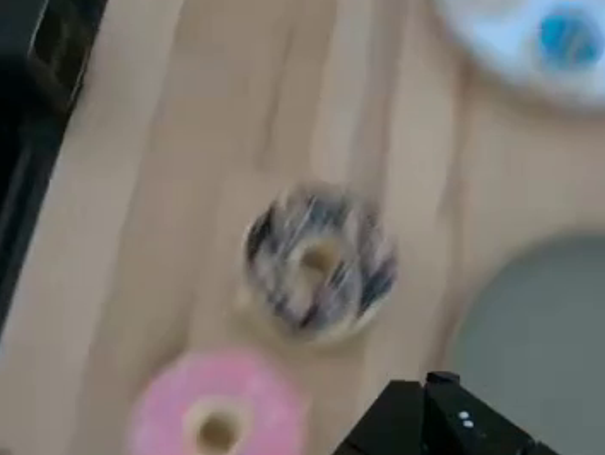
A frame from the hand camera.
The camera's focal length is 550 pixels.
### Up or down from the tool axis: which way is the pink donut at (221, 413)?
Down

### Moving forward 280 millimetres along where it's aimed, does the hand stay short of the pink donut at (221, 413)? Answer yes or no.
No

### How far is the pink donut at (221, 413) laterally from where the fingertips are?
Left by 7.7 centimetres

